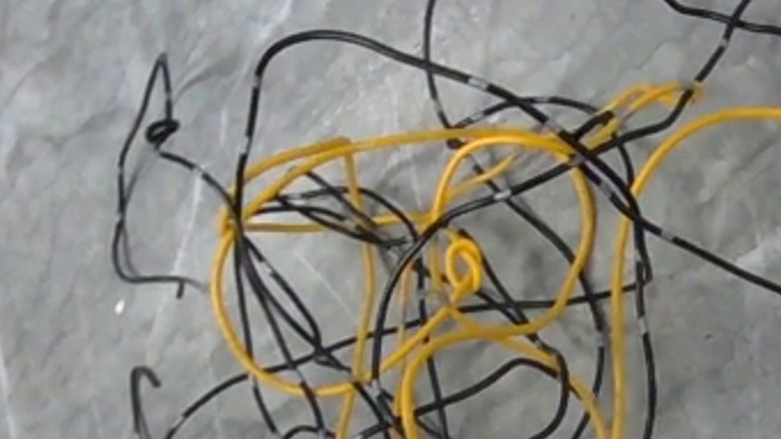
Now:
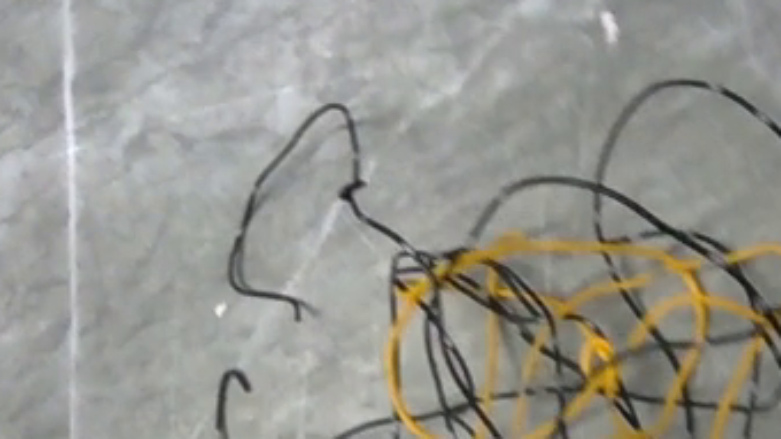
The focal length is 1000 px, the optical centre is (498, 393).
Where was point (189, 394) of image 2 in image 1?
[110, 402]
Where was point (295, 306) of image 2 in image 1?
[180, 285]
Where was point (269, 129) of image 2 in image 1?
[126, 107]
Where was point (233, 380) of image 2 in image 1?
[141, 378]
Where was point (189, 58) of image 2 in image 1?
[42, 56]
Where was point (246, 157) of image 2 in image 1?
[111, 142]
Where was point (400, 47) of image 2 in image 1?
out of view
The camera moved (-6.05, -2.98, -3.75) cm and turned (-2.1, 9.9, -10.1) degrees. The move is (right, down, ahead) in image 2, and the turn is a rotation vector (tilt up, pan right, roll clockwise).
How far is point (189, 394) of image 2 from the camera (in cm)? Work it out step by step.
Match in image 1: (110, 402)
Lens distortion: small
Without the rotation = (110, 402) rotated by (2.1, -9.9, 10.1) degrees = (-97, 274)
Parallax in x = -97 - 189 = -286 px
Pixels from centre = -97 - 498 = -595 px
Depth = (focal length * move right - pixels from centre * move ahead) / parallax = (1000 * (-6.05) - (-595) * (-3.75)) / (-286) = (-6050 - 2231.25) / (-286) = -8281.25 / (-286) = 29.0 cm
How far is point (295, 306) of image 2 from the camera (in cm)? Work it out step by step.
Match in image 1: (180, 285)
Lens distortion: small
Without the rotation = (180, 285) rotated by (2.1, -9.9, 10.1) degrees = (5, 164)
Parallax in x = 5 - 295 = -290 px
Pixels from centre = 5 - 498 = -493 px
Depth = (focal length * move right - pixels from centre * move ahead) / parallax = (1000 * (-6.05) - (-493) * (-3.75)) / (-290) = (-6050 - 1848.75) / (-290) = -7898.75 / (-290) = 27.2 cm
